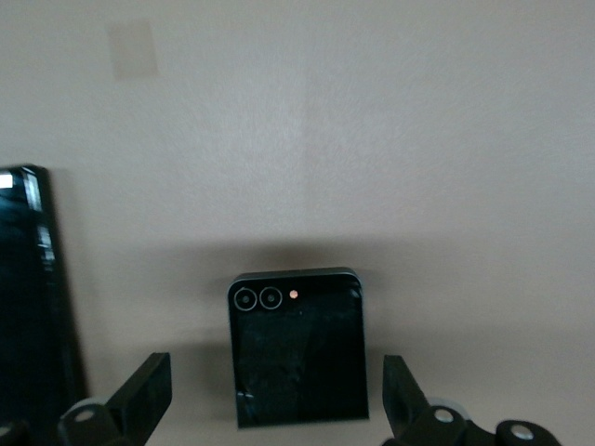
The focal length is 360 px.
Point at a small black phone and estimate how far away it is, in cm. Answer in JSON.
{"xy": [296, 321], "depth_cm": 18.4}
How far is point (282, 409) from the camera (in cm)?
18.8
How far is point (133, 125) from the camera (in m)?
0.197
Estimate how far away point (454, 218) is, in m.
0.204
